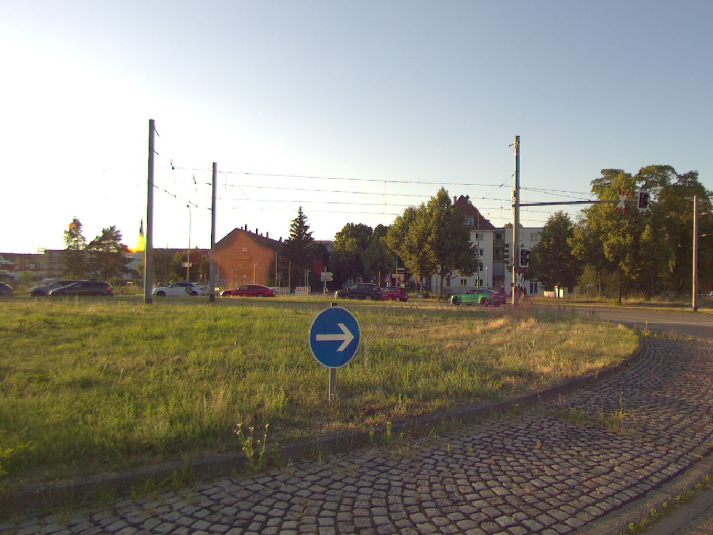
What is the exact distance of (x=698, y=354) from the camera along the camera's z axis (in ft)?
31.7

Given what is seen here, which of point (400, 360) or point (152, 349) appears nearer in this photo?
point (400, 360)

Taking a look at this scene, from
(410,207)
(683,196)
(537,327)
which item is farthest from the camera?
(410,207)

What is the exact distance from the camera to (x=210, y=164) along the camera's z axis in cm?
3405

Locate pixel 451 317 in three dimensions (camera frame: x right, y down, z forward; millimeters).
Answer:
(2983, 1510, 16003)

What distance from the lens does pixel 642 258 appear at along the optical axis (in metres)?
42.5

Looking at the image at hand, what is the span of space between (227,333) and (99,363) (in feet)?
10.3

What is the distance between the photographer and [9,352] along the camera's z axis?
786 cm

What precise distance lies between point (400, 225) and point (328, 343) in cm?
6430

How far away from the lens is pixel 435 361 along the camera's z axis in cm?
729

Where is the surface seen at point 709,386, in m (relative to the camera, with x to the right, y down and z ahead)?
(4.82, 1.56, 6.71)

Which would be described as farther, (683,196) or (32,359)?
(683,196)

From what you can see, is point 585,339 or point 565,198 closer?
point 585,339

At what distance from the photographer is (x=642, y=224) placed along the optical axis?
4130cm

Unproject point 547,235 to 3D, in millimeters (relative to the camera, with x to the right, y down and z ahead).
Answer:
(22115, -3591, 58360)

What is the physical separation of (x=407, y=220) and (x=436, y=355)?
5191 centimetres

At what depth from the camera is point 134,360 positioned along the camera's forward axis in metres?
7.09

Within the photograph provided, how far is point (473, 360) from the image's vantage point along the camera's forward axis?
745 centimetres

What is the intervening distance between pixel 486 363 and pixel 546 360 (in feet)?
3.74

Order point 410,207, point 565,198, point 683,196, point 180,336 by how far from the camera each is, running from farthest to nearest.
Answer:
point 410,207
point 683,196
point 565,198
point 180,336

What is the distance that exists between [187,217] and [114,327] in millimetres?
54696

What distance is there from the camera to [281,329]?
10459mm

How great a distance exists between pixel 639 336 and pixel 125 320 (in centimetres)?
1197
